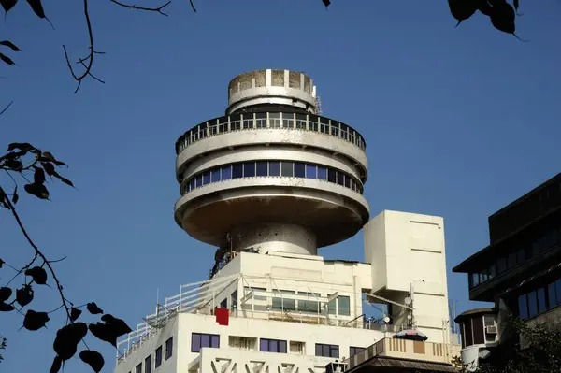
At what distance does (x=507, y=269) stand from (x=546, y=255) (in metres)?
5.09

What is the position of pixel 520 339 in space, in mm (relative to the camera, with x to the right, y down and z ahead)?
(12278, 7850, 57531)

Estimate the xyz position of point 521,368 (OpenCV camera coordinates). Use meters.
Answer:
(9.51, 7.20, 44.38)

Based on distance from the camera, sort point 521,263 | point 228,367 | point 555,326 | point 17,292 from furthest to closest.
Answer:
point 228,367, point 521,263, point 555,326, point 17,292

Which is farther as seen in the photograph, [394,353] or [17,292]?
[394,353]

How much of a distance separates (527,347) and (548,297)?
596 cm

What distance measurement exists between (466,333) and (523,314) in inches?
223

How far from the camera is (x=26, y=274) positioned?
445 inches

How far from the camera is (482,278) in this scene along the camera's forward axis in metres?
67.4

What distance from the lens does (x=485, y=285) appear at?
66438 millimetres

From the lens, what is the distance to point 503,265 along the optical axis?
214ft

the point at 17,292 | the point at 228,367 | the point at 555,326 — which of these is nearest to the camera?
the point at 17,292

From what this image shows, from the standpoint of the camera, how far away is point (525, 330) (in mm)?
44344

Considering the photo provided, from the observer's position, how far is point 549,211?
59656mm

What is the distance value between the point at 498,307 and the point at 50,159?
53483mm

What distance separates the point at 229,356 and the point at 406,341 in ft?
43.9

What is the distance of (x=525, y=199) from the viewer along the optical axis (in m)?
65.5

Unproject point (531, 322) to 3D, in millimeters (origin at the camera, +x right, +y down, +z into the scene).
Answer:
(12615, 6813, 56469)

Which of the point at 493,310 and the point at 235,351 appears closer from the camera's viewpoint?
the point at 493,310

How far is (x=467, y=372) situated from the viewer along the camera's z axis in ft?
182

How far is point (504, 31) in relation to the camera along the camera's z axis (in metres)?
9.45

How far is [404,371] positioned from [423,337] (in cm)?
644

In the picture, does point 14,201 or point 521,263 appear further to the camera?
point 521,263
